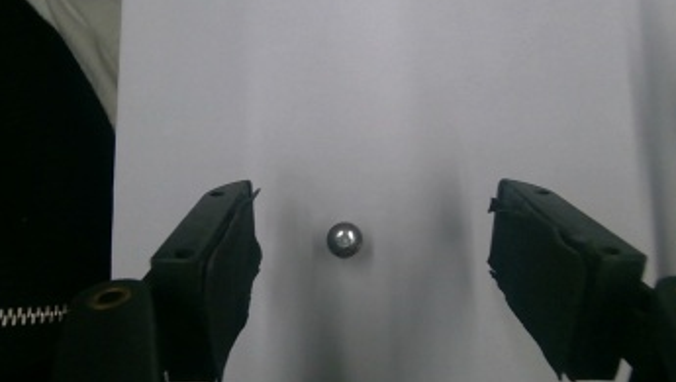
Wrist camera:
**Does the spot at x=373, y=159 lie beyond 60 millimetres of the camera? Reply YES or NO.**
YES

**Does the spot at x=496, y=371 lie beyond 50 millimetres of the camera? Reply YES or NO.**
YES

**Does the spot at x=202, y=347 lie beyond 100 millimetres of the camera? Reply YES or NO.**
NO

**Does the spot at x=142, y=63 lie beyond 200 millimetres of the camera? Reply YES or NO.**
NO

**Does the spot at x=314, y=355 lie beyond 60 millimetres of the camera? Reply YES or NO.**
YES

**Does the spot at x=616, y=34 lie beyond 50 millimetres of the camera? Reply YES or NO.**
YES

